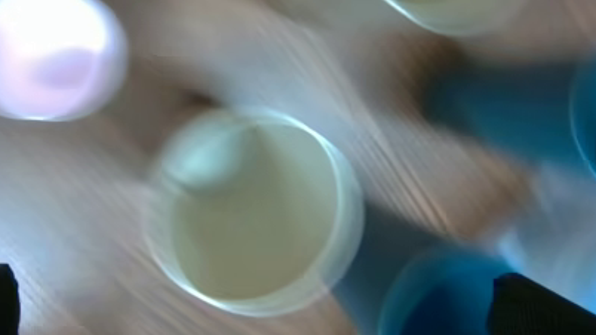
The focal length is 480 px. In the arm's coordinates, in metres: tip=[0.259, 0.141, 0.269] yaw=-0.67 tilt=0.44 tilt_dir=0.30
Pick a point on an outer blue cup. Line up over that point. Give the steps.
Outer blue cup: at (571, 98)
Where the gripper would land: (162, 128)
Error right in the picture ≈ 0.211 m
Error up in the picture ≈ 0.030 m
Picture right, in the arm's axes = (cos(yaw), sin(yaw)) = (cos(-0.67), sin(-0.67)) = (0.784, -0.621)
Picture up, in the arm's axes = (-sin(yaw), cos(yaw)) = (0.621, 0.784)
Move = error right × picture right + error up × picture up = 0.211 × (0.784, -0.621) + 0.030 × (0.621, 0.784) = (0.184, -0.108) m
Target = tip + move = (0.259, 0.141) + (0.184, -0.108) = (0.443, 0.033) m
Length of the move = √(0.184² + (-0.108)²) = 0.213 m
Lined up to begin with (within 0.02 m)? 0.213 ≥ 0.02, so no
